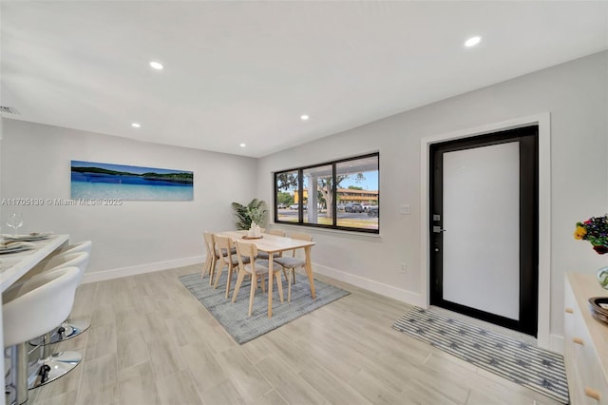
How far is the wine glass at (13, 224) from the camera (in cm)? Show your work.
Endpoints: (20, 215), (10, 233)
Physical size ≈ 21.0 cm
Size in the image = √((20 - 10)² + (233 - 215)²) = 21 px
Focal length ≈ 220 px
Depth = focal length · physical size / size in the image = 220 · 21.0 / 21 = 220.0 cm
